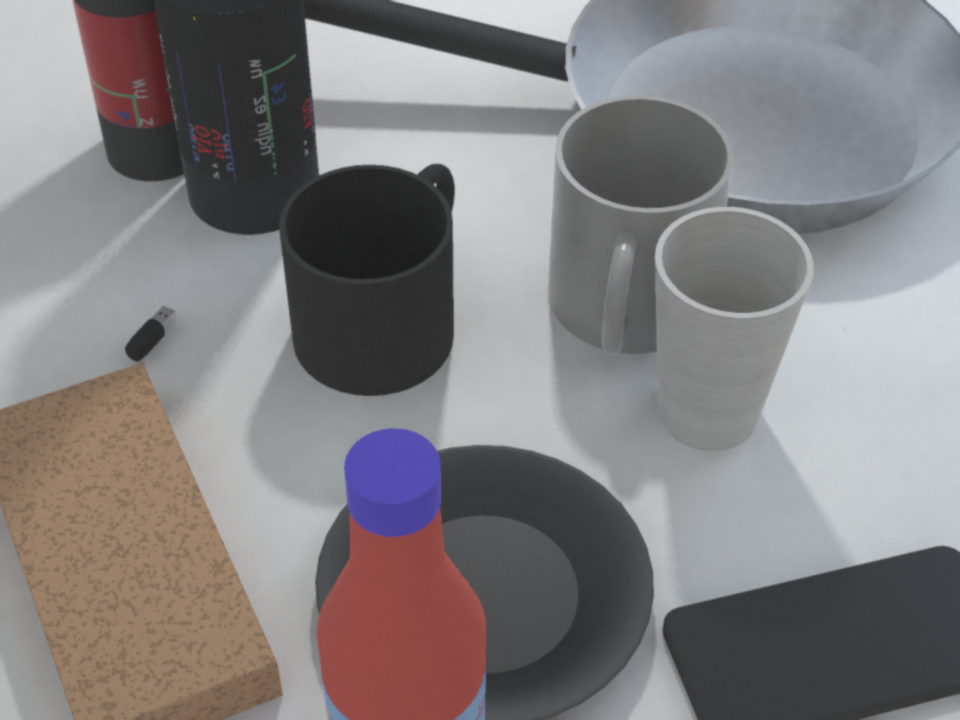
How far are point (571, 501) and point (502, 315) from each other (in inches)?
5.40

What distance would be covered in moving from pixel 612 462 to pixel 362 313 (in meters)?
0.14

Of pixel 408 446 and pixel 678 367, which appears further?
pixel 678 367

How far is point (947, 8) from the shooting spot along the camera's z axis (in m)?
1.05

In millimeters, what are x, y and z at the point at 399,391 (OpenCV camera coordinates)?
(-41, 16, 823)

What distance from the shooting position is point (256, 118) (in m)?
0.84

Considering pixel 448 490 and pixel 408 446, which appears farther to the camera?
pixel 448 490

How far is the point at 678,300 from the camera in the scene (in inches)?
28.40

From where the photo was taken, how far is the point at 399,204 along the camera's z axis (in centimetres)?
83.0

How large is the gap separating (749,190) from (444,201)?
0.696 feet

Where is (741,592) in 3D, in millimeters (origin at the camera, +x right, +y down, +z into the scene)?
(120, 106, 735)

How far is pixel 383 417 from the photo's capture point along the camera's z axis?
2.664 ft

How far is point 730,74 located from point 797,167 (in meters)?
0.09

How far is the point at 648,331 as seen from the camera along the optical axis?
2.722ft

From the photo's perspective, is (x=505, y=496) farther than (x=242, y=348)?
No

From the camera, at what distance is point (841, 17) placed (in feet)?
3.31

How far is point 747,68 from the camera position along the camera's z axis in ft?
3.27
